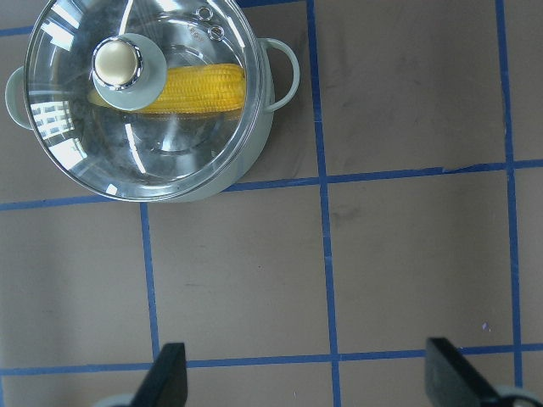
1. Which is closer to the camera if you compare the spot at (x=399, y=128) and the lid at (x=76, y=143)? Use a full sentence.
Of the spot at (x=399, y=128) and the lid at (x=76, y=143), the camera is closer to the lid at (x=76, y=143).
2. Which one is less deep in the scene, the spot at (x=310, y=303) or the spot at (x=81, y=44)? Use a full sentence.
Checking the spot at (x=310, y=303) against the spot at (x=81, y=44), the one with less depth is the spot at (x=81, y=44).
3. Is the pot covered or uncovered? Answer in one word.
Covered
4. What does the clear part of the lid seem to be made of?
It seems to be made of glass.
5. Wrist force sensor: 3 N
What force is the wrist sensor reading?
The wrist force sensor reads 3 N.
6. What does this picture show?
A pot with a see-through lid and a yellow ear of corn inside sits on a brown surface marked with a grid of blue lines, with dark gripper tips at the bottom edge.
